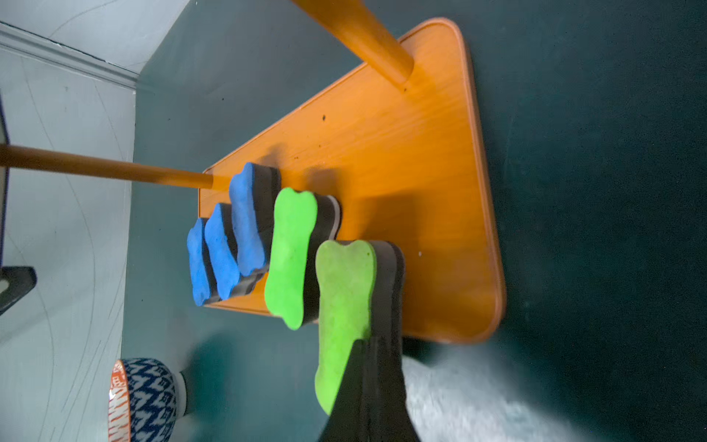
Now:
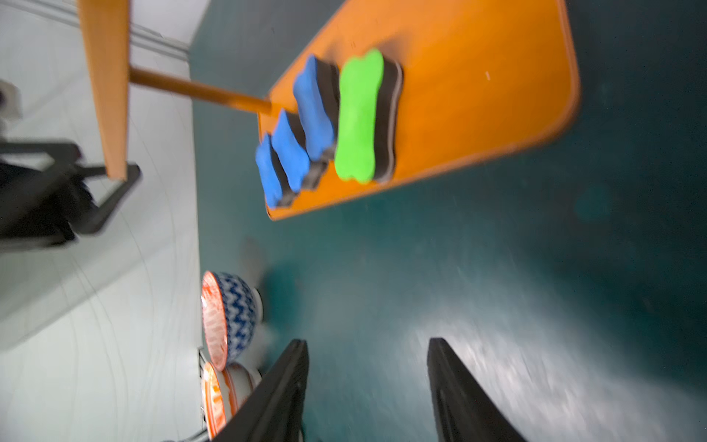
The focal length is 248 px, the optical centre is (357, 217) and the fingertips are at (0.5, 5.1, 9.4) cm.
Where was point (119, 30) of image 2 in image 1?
out of view
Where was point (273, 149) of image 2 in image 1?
[204, 241]
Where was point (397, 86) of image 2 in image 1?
[334, 225]
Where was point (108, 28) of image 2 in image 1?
out of view
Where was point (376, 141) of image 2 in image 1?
[306, 287]
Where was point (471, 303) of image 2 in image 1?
out of view
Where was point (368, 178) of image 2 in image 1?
[296, 326]
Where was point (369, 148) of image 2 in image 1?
[298, 294]
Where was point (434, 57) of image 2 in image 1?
[371, 209]
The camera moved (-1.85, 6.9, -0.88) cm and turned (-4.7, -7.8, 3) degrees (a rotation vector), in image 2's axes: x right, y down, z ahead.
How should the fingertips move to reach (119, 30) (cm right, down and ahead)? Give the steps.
Match in image 1: out of view, so can't triangulate
Estimated depth ≈ 12.0 cm
Right of the camera ≈ -11.6 cm
Down from the camera ≈ -8.4 cm
From the fingertips = (right, down, depth) - fingertips = (-11.6, -8.4, 12.0) - (0.5, 5.1, 9.4) = (-12.1, -13.5, 2.6) cm
Is that point where the fingertips would close? no
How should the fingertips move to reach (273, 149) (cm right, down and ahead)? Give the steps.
Match in image 1: (204, 241)
Lens distortion: small, but non-square pixels can throw off triangulation
Estimated depth ≈ 24.4 cm
Right of the camera ≈ -8.4 cm
Down from the camera ≈ -6.2 cm
From the fingertips = (right, down, depth) - fingertips = (-8.4, -6.2, 24.4) - (0.5, 5.1, 9.4) = (-8.9, -11.3, 15.0) cm
Is that point where the fingertips would close? no
